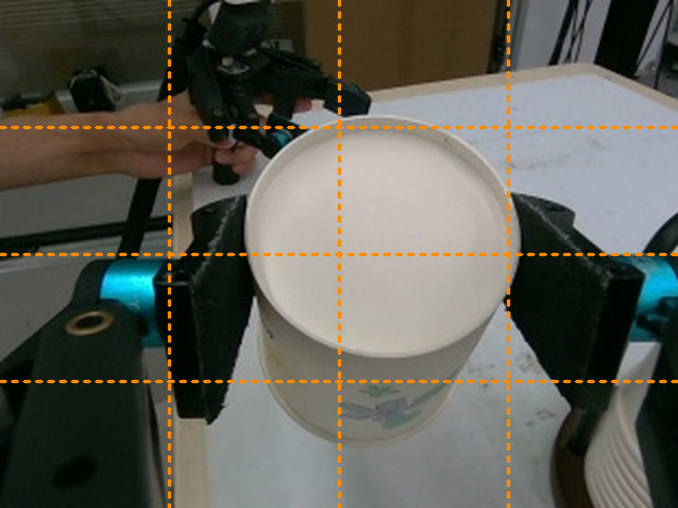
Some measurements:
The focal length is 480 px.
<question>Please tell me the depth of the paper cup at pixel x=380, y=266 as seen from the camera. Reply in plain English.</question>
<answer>About 9.5 cm.</answer>
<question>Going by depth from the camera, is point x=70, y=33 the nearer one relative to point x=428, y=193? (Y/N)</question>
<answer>N</answer>
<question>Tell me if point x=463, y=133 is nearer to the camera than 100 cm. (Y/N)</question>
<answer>Y</answer>
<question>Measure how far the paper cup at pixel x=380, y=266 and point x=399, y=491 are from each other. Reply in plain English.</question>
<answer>14.9 cm</answer>
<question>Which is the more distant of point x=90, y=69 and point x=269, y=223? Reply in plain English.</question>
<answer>Point x=90, y=69 is the more distant one.</answer>
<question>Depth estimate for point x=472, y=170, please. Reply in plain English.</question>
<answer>Roughly 10.6 cm from the viewpoint.</answer>
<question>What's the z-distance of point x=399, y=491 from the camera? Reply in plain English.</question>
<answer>I'd say 20.4 cm.</answer>
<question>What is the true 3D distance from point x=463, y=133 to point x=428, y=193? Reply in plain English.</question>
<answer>It comes to 40.8 cm.</answer>
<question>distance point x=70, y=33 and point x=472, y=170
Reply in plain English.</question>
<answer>Around 260.0 cm.</answer>
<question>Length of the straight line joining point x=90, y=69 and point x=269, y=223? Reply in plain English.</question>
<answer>Straight line: 263.6 cm.</answer>
